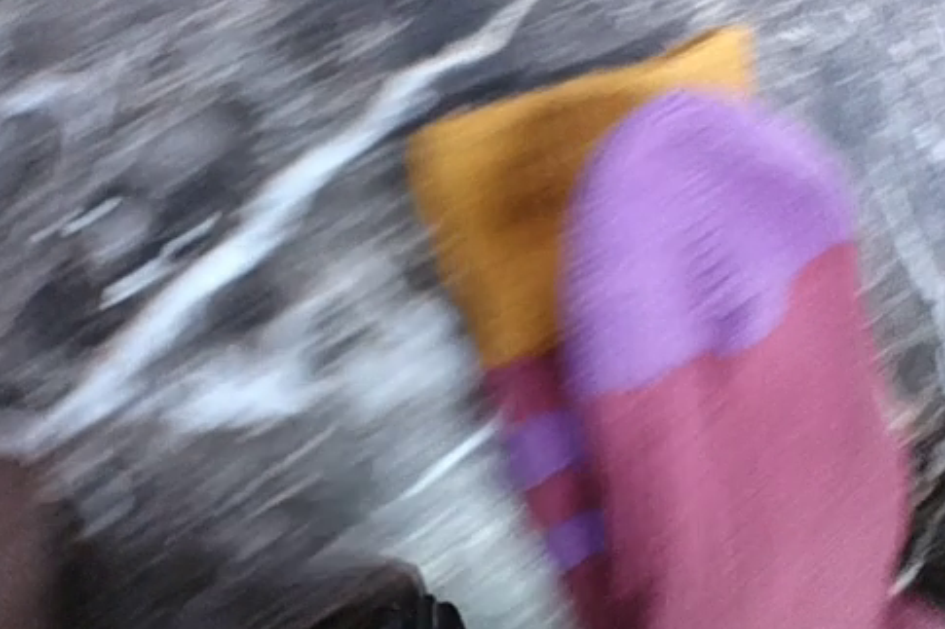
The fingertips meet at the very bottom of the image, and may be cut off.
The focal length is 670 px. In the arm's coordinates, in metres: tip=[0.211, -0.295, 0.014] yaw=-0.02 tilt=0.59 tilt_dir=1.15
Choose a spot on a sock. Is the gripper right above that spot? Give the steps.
Sock: at (721, 382)
Spot straight below the gripper: (415, 625)
Gap right in the image ≈ 0.049 m
Gap up in the image ≈ 0.034 m
Image right, in the arm's axes = (cos(yaw), sin(yaw)) = (cos(-0.02), sin(-0.02)) = (1.000, -0.020)
Image up, in the arm's axes = (-sin(yaw), cos(yaw)) = (0.020, 1.000)
Move = gap right × image right + gap up × image up = 0.049 × (1.000, -0.020) + 0.034 × (0.020, 1.000) = (0.050, 0.033) m
New position = tip + move = (0.211, -0.295) + (0.050, 0.033) = (0.261, -0.262) m
Length of the move = √(0.050² + 0.033²) = 0.060 m
Lined up (within 0.02 m)? 0.060 ≥ 0.02, so no
